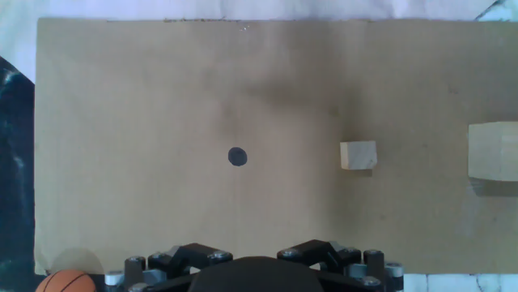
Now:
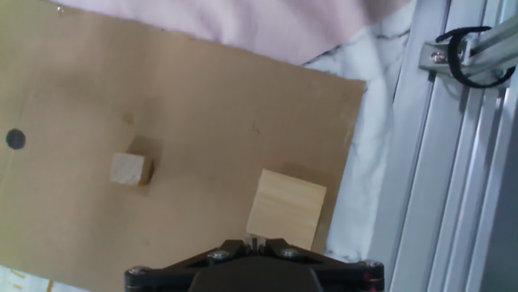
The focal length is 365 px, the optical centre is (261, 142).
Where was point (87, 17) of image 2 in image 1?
[267, 27]
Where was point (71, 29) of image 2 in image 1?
[256, 42]
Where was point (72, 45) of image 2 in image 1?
[261, 57]
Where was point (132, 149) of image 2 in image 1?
[346, 138]
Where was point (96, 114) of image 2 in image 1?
[303, 115]
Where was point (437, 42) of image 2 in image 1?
out of view
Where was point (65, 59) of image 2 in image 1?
[259, 72]
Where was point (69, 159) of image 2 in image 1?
[290, 162]
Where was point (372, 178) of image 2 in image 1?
out of view
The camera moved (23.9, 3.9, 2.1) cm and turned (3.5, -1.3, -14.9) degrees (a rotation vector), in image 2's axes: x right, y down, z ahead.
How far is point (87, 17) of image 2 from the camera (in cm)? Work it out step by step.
Match in image 1: (267, 27)
Lens distortion: small
Corrected for the turn = (267, 27) rotated by (-3.5, 1.3, 14.9) degrees = (301, 57)
Shift in x = 301 − 87 = 214 px
Pixels from centre = 301 − 261 = 40 px
Depth = (focal length × move right − pixels from centre × move ahead) / shift = (365 × 23.9 − 40 × 2.1) / 214 = (8723.5 − 84) / 214 = 8639.5 / 214 = 40.4 cm
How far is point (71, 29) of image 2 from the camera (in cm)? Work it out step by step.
Match in image 1: (256, 42)
Lens distortion: small
Corrected for the turn = (256, 42) rotated by (-3.5, 1.3, 14.9) degrees = (287, 68)
Shift in x = 287 − 71 = 216 px
Pixels from centre = 287 − 261 = 26 px
Depth = (focal length × move right − pixels from centre × move ahead) / shift = (365 × 23.9 − 26 × 2.1) / 216 = (8723.5 − 54.6) / 216 = 8668.9 / 216 = 40.1 cm
